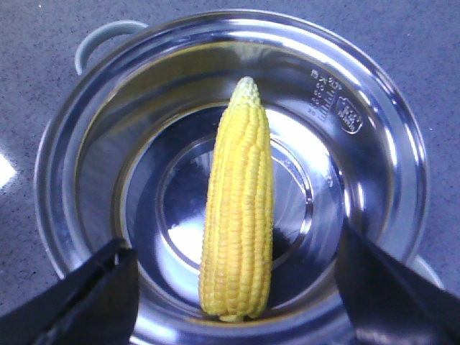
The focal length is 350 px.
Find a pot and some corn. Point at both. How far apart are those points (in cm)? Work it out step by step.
Pot: at (94, 144), depth ≈ 24.6 cm
Corn: at (241, 208), depth ≈ 22.4 cm
Difference in the image plane ≈ 10.9 cm
Depth difference = 24.6 - 22.4 = 2.2 cm
Straight-line distance = √(difference in the image plane² + depth difference²) = √(10.9² + 2.2²) = 11.1 cm
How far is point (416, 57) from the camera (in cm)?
41.3
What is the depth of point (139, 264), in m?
0.280
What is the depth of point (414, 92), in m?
0.393
